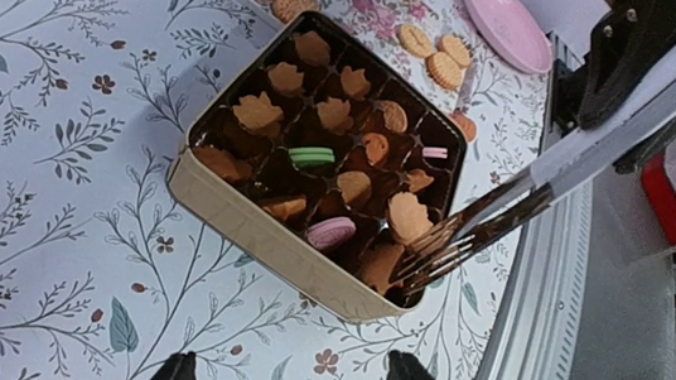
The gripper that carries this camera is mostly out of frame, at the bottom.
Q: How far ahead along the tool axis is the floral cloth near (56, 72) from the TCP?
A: around 0.209 m
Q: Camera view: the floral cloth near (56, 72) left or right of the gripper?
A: left
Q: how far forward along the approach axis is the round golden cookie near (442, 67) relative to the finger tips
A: around 0.392 m
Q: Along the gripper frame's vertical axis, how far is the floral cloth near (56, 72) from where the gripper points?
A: 0.023 m up
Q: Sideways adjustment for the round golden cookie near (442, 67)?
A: 0.167 m to the right
